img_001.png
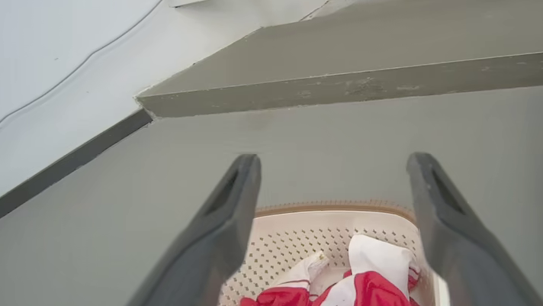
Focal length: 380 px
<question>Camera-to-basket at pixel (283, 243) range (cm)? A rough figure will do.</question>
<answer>51 cm</answer>
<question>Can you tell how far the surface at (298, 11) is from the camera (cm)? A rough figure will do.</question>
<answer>101 cm</answer>
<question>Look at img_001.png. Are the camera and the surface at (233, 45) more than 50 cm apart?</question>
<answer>yes</answer>
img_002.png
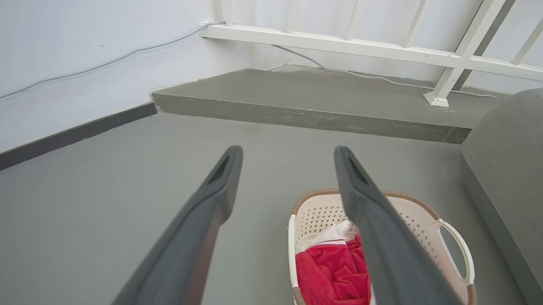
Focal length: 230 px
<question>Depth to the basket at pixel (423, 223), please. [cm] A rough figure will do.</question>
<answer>44 cm</answer>
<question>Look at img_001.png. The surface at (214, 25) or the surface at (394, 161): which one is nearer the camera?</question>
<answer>the surface at (394, 161)</answer>
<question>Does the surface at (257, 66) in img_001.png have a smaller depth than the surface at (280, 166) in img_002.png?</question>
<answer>no</answer>
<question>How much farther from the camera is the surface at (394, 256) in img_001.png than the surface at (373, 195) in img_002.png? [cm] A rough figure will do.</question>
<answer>37 cm</answer>
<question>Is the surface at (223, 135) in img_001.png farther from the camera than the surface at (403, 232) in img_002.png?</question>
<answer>yes</answer>
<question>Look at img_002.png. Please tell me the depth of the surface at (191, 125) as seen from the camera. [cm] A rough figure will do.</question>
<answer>77 cm</answer>
